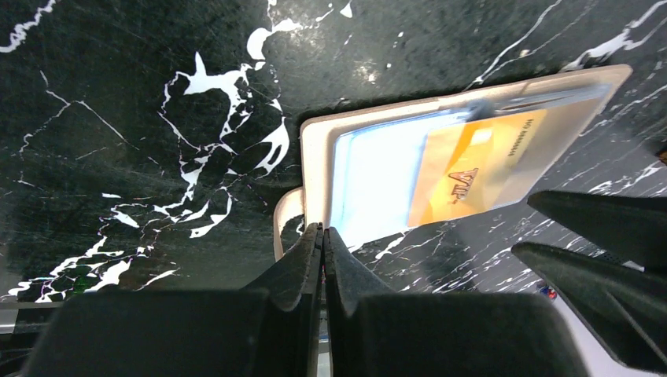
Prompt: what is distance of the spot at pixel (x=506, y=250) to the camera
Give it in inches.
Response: Approximately 13.8 inches.

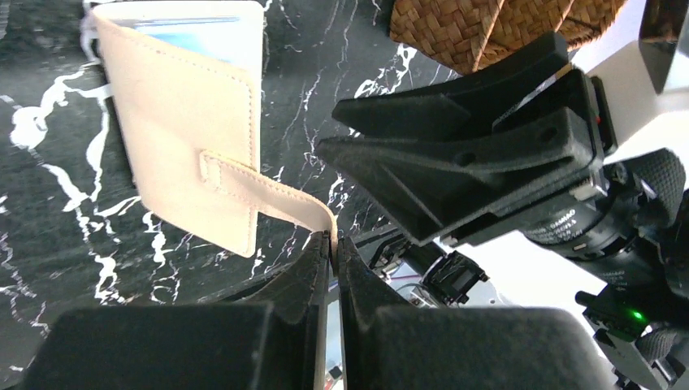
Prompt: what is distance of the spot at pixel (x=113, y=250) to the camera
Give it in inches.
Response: Approximately 8.8 inches.

